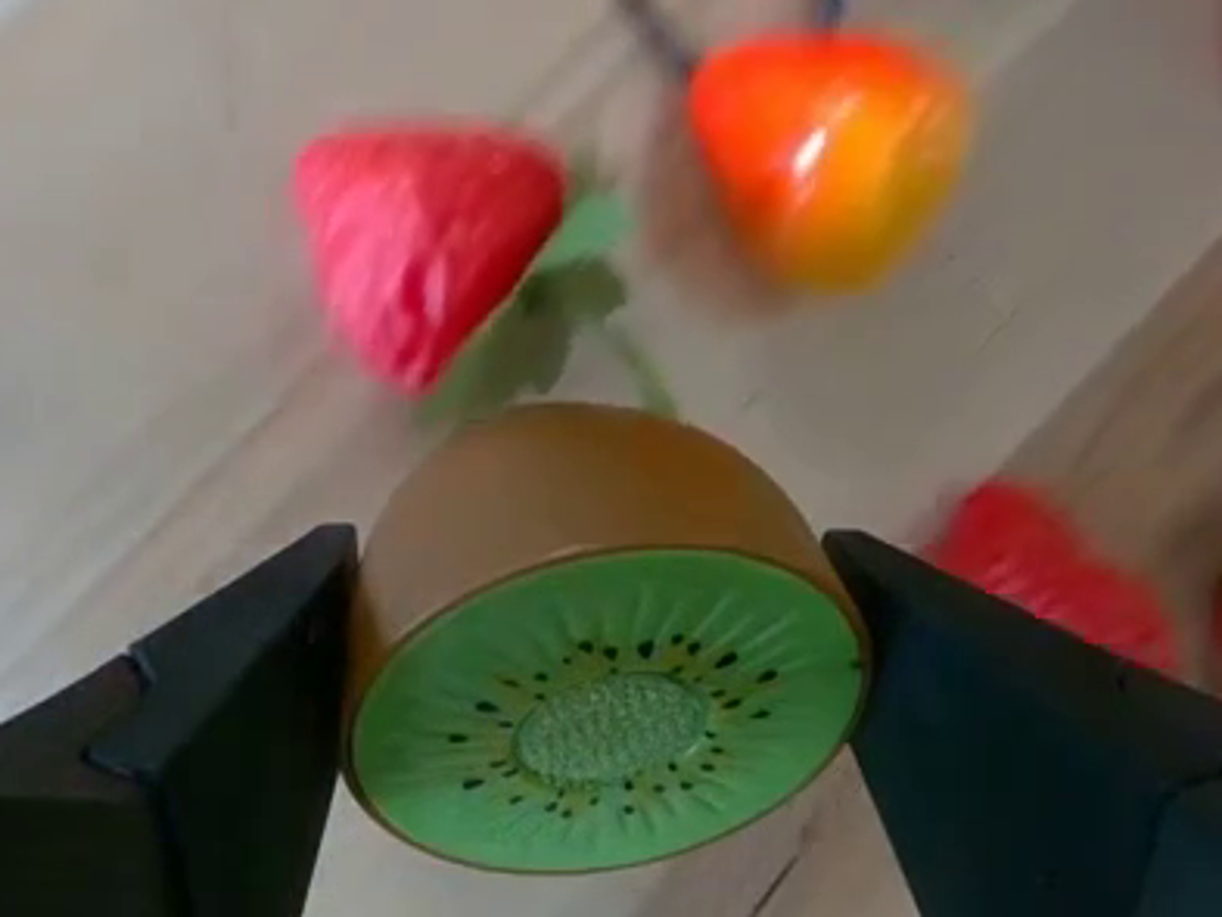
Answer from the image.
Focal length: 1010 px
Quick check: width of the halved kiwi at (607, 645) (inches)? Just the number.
1.8
